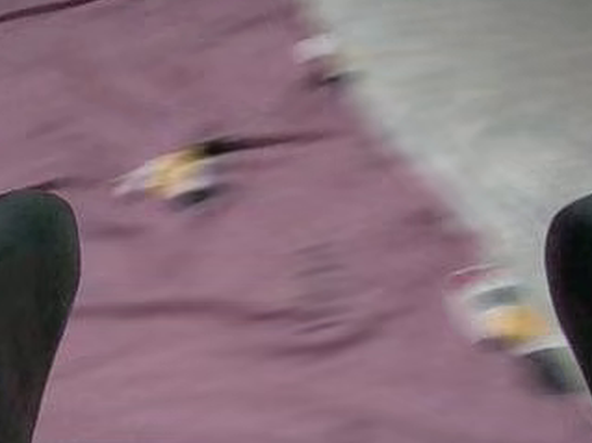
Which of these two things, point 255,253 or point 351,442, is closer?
point 351,442

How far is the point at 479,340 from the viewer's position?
1.905 ft

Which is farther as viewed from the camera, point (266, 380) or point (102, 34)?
point (102, 34)

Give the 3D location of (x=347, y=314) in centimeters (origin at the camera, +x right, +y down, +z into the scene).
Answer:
(3.9, 7.0, 58.0)

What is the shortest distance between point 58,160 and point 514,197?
453mm

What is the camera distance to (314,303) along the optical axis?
0.587 m

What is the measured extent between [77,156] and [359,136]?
0.938 feet

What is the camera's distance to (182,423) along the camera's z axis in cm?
49.6

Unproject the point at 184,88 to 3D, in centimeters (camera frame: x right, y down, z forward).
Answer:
(-12.5, -15.1, 84.0)

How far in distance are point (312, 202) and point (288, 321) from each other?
0.473 feet

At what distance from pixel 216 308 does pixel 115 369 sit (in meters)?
0.090

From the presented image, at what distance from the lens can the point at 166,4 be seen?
3.279 ft

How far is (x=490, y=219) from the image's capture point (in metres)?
0.737

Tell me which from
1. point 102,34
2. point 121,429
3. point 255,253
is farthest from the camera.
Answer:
point 102,34

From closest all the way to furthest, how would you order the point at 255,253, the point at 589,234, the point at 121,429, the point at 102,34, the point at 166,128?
1. the point at 589,234
2. the point at 121,429
3. the point at 255,253
4. the point at 166,128
5. the point at 102,34

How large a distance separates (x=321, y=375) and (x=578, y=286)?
459 mm

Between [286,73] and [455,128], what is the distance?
205mm

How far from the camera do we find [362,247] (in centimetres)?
63.7

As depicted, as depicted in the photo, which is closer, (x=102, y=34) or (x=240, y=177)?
(x=240, y=177)

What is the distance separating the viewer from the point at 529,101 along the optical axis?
3.073 ft

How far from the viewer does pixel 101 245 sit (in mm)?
629

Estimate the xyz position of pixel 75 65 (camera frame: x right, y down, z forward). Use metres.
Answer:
(-0.256, -0.181, 0.860)

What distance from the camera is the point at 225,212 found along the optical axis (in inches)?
26.35
